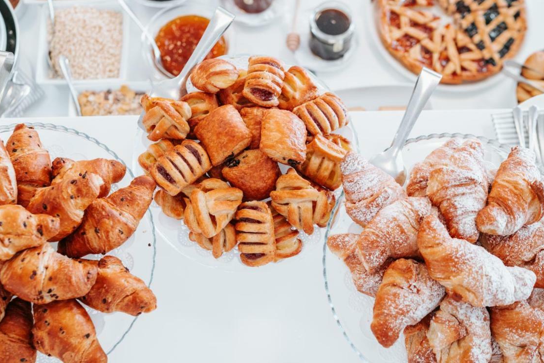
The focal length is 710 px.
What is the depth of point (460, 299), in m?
0.795
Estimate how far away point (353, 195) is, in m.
0.874
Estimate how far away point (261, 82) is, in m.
0.933
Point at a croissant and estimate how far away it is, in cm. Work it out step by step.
Position in the image: (470, 268)
Edges: (418, 238), (524, 298)
Apparent size = √((524 − 418)² + (298 − 238)²) = 122 px
Physical size ≈ 13.5 cm
Distance = focal length × physical size / apparent size = 710 × 13.5 / 122 = 78.6 cm
